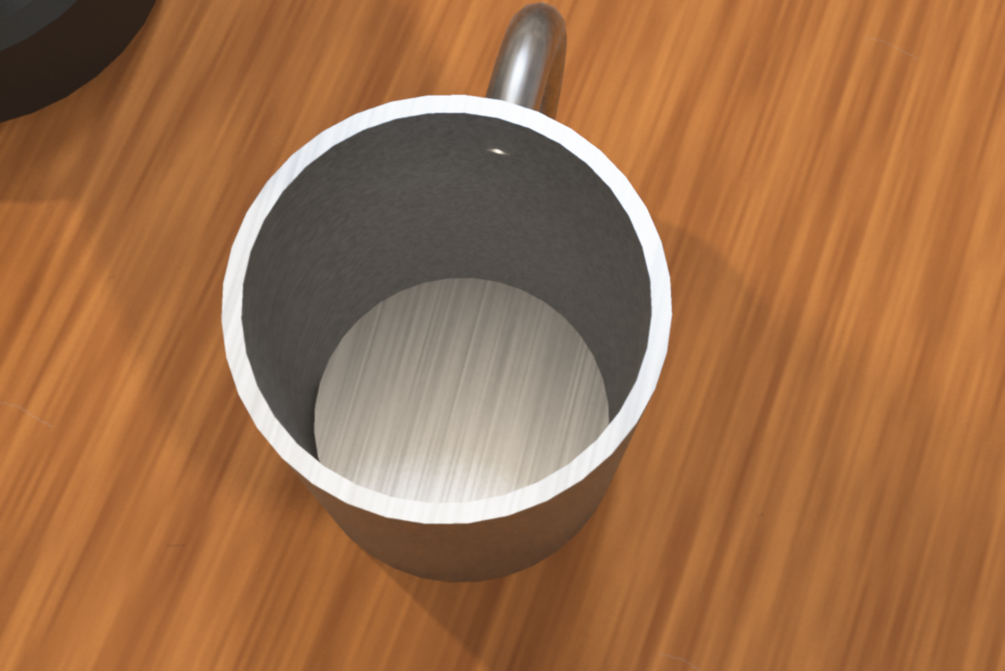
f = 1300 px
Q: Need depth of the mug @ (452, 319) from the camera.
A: 288 millimetres
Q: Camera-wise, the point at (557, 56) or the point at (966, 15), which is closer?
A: the point at (557, 56)
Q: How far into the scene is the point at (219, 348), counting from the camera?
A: 290 millimetres
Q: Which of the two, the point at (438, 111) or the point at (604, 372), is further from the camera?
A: the point at (604, 372)
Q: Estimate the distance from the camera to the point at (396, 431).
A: 281 millimetres
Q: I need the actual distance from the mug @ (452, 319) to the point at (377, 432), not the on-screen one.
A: 30 millimetres
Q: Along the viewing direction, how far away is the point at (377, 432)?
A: 281 millimetres
